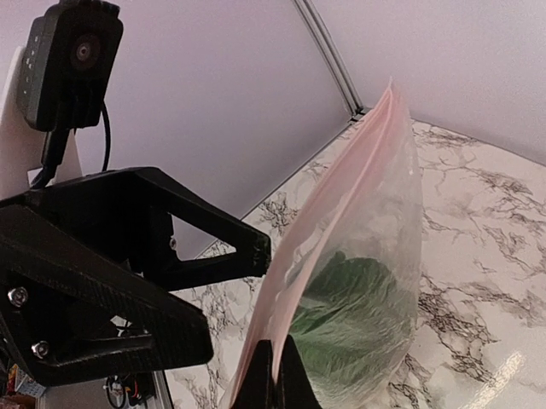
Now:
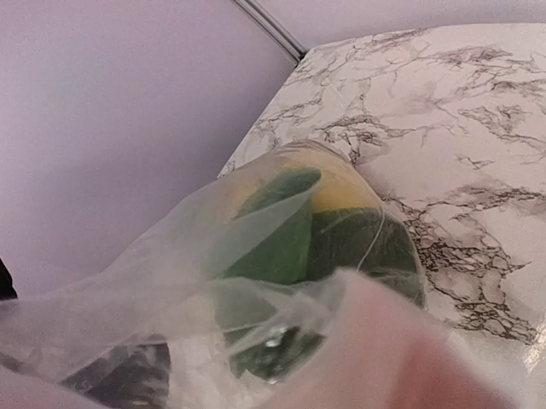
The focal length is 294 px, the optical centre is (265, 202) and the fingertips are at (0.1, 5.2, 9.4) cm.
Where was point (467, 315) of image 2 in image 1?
[458, 362]
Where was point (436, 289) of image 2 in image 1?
[442, 343]
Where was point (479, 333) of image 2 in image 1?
[462, 374]
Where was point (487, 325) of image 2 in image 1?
[468, 371]
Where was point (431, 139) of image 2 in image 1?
[459, 241]
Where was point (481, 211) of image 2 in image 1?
[480, 302]
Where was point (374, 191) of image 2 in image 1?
[412, 266]
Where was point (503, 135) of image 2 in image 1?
[507, 255]
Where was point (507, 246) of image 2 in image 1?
[490, 327]
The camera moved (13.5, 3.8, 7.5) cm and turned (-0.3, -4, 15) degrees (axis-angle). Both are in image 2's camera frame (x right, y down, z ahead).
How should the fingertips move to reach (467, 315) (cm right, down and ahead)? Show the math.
Match in image 1: (458, 362)
Lens distortion: too large to triangulate
Depth by eye ≈ 15.6 cm
Right of the camera ≈ 13.7 cm
Down from the camera ≈ 7.7 cm
Offset = (right, down, depth) - fingertips = (13.7, 7.7, 15.6) - (0.1, 5.2, 9.4) = (13.6, 2.5, 6.2) cm
Between the fingers? no
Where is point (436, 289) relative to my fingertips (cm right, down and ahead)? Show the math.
Match in image 1: (442, 343)
Lens distortion: too large to triangulate
Depth by eye ≈ 18.3 cm
Right of the camera ≈ 12.4 cm
Down from the camera ≈ 6.3 cm
Offset = (right, down, depth) - fingertips = (12.4, 6.3, 18.3) - (0.1, 5.2, 9.4) = (12.3, 1.1, 8.9) cm
Between the fingers? no
